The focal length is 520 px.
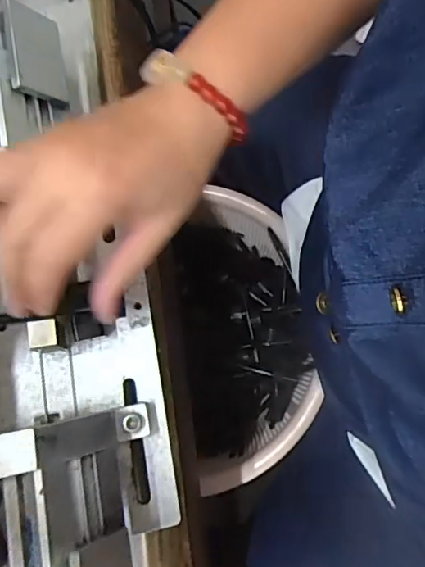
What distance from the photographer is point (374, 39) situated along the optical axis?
21.3 centimetres

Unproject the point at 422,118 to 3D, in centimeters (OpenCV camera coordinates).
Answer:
(9.1, -7.2, 21.4)

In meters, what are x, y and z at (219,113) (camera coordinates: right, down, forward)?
(0.005, -0.094, 0.283)

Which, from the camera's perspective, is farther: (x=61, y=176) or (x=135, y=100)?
(x=135, y=100)

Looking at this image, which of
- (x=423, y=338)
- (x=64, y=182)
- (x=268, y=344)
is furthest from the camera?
(x=268, y=344)

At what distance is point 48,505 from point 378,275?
0.658 ft

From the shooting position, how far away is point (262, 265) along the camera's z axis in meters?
0.63

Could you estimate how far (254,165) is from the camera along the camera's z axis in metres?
0.55

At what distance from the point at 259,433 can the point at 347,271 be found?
0.37 m

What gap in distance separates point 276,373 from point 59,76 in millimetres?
352

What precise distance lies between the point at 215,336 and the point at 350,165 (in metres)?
0.35

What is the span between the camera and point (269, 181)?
0.56 metres

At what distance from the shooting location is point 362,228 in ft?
0.80

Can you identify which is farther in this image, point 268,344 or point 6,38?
point 268,344

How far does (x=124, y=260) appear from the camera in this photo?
0.28 m

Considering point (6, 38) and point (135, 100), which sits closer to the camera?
point (135, 100)

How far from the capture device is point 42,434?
284 millimetres

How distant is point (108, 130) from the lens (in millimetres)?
265

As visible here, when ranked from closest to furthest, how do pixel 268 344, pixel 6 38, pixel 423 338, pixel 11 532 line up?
1. pixel 423 338
2. pixel 11 532
3. pixel 6 38
4. pixel 268 344

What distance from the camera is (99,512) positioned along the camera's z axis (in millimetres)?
299

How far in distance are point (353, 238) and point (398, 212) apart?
0.03m

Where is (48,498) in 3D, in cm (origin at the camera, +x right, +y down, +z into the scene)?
(-8.0, 10.7, 28.3)

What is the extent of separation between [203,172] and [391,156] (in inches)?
3.97
